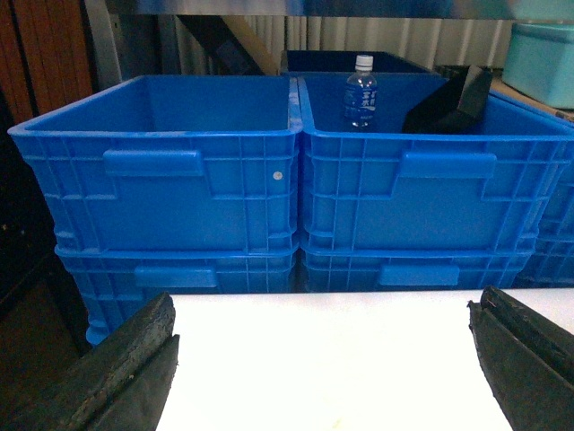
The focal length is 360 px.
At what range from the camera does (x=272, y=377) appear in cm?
37.2

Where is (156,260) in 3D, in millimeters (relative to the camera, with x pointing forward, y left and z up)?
(459, 177, -47)

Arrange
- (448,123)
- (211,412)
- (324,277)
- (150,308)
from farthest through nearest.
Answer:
(448,123) > (324,277) > (211,412) > (150,308)

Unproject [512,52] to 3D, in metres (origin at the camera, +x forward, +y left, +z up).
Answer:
(0.673, -0.407, 0.322)

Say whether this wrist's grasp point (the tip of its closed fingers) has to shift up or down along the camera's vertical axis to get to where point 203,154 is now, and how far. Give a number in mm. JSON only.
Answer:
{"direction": "up", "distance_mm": 97}

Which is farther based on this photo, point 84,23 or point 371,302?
point 84,23

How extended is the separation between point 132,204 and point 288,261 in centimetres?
20.3

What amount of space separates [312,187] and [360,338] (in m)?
0.19

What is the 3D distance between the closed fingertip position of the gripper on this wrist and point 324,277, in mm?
400

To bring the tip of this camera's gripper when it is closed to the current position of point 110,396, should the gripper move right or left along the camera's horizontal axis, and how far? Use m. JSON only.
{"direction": "left", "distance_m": 0.047}

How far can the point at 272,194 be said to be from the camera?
425 mm

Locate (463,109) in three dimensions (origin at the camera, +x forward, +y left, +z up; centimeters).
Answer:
(58.4, -27.2, 18.5)

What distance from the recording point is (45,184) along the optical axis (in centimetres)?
41.1

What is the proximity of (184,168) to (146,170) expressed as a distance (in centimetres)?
4.1

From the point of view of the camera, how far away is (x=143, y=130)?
0.71 metres

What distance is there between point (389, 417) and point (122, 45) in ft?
2.38

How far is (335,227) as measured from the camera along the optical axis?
0.45 m

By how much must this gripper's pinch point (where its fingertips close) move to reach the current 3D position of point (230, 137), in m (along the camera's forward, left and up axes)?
(0.281, 0.077, 0.113)

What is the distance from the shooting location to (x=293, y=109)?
480 millimetres

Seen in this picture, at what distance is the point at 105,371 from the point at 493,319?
9.0cm

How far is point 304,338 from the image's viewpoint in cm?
41.7

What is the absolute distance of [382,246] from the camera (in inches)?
18.51

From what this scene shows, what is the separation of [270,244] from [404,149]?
0.20m

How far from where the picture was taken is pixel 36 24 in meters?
0.69

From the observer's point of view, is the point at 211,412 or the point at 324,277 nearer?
the point at 211,412

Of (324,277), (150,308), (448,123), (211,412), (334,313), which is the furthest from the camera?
(448,123)
